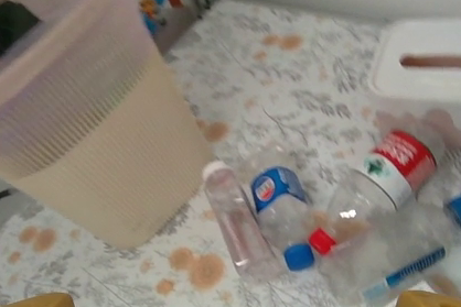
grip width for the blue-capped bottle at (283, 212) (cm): 5.9
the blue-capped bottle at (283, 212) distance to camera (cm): 47.9
